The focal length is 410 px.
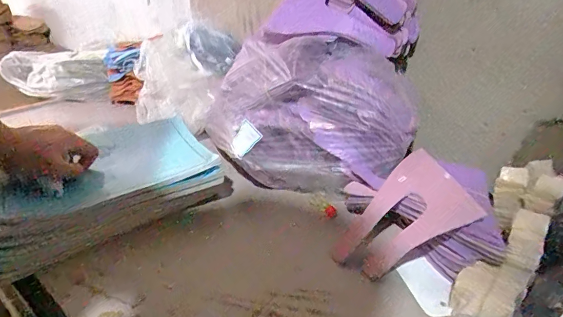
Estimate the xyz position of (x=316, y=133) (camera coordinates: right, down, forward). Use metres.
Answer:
(0.049, -0.035, 0.563)

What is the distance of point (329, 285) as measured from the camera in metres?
0.462

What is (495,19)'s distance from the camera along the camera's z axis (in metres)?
0.382

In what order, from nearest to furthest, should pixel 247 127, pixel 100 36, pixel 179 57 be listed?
pixel 247 127
pixel 179 57
pixel 100 36

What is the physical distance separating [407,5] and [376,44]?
0.225ft

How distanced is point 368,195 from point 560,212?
0.217 m

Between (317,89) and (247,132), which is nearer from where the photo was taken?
(317,89)

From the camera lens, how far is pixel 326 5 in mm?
604

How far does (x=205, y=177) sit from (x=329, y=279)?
216 mm

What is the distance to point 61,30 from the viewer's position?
161.2 centimetres

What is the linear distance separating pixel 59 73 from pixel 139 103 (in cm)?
27.4

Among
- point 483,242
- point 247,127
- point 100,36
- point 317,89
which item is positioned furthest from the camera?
point 100,36

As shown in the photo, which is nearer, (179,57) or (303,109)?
(303,109)

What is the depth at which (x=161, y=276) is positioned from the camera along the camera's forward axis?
46.4 cm

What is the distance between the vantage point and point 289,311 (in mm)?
426

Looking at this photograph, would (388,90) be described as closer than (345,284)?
No

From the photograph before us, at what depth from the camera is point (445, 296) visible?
0.448 m

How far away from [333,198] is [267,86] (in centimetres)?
18.9

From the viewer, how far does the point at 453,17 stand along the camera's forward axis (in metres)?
0.539

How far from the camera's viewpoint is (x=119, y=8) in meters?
1.234

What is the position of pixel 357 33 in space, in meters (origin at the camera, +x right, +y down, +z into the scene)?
(0.108, -0.179, 0.584)

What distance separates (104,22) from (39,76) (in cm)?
37.1

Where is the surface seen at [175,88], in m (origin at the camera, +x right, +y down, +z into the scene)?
(-0.194, -0.128, 0.748)
